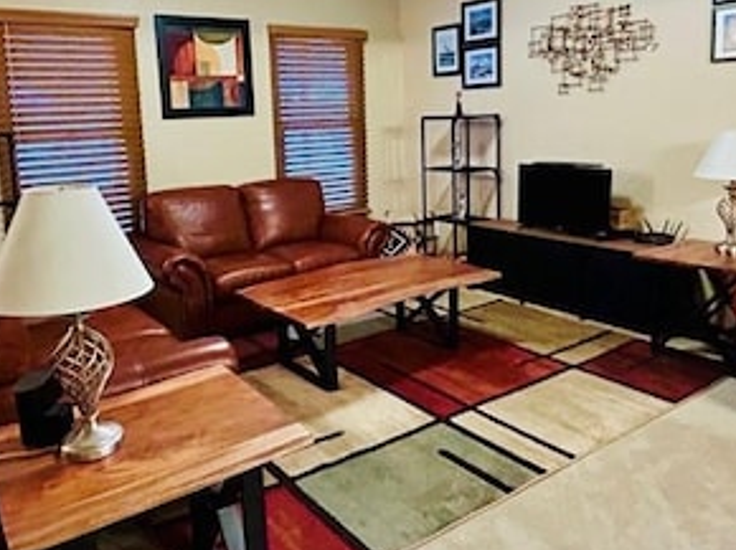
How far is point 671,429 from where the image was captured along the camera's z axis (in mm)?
2940

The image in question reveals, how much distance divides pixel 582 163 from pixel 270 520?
10.5ft

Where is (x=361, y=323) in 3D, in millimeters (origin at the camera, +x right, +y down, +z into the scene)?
(-43, 284, 4359)

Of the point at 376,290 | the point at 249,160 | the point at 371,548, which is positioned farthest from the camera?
the point at 249,160

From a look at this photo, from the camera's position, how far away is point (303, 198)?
4.85 metres

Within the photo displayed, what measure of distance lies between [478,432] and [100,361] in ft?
5.85

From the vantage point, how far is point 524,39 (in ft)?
15.3

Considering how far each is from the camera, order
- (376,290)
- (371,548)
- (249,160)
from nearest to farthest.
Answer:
(371,548) → (376,290) → (249,160)

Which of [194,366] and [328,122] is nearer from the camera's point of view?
[194,366]

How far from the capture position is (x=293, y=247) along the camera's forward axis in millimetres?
4633

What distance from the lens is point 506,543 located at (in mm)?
2270

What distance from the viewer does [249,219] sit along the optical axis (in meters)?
4.67

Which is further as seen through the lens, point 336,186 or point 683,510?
point 336,186

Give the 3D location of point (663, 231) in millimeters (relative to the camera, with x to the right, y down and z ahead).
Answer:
(1857, -298, 4119)

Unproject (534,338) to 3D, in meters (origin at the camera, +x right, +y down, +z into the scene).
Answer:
(1.00, 0.35, 4.02)

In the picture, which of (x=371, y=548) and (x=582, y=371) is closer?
(x=371, y=548)

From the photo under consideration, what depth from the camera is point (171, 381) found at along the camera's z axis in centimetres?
210

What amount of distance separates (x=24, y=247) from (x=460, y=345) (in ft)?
9.10

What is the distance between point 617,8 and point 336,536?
3531mm

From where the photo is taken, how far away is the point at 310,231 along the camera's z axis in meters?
4.85

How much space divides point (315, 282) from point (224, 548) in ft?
5.57

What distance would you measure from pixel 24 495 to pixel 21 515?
3.2 inches

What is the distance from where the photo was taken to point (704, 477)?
8.50 ft
